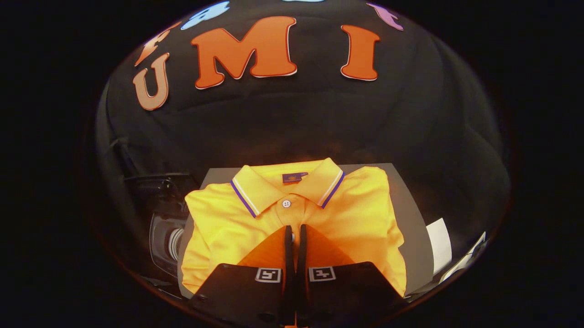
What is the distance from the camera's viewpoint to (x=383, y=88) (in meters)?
0.42

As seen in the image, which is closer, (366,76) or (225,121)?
(366,76)

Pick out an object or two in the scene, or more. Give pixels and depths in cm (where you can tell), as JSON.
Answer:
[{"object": "grey board", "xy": [412, 214], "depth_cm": 18.4}, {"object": "white sheet", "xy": [438, 243]}, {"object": "small white button", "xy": [286, 203]}, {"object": "folded yellow polo shirt", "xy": [365, 214]}]

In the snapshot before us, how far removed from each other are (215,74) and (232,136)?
0.32 m

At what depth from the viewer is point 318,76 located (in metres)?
0.41

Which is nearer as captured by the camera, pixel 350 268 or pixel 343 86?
pixel 350 268

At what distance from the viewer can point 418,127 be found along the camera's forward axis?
21.10 inches

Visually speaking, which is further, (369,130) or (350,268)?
(369,130)

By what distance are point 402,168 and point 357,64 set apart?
72.9cm

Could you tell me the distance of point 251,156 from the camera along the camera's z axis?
68.8 cm

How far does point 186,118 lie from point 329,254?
0.72 metres

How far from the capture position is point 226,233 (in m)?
0.14

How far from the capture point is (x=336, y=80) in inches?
16.34

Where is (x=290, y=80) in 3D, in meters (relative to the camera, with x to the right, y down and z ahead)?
(-0.020, -0.343, 0.417)

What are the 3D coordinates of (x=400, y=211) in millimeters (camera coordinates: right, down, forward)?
(171, 78, 192)

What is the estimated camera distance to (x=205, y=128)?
544mm

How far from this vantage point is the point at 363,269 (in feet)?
0.20

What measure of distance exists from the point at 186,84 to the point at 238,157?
0.47 meters
